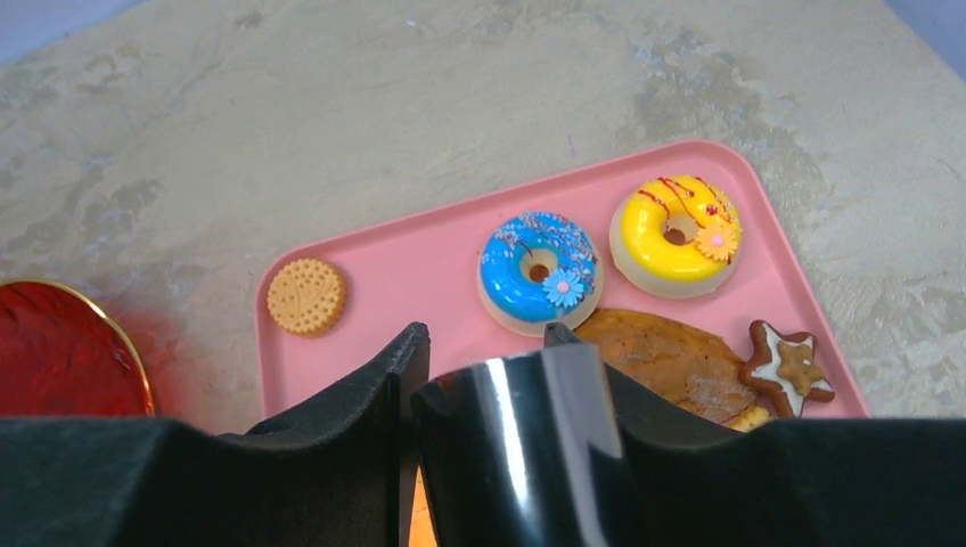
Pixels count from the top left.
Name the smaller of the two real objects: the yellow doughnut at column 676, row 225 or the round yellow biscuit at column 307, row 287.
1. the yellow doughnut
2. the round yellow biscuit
2.
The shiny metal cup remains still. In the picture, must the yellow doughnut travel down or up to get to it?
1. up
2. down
2.
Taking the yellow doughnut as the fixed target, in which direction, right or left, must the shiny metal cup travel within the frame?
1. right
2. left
1.
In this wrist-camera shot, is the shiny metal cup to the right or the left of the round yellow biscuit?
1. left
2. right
2.
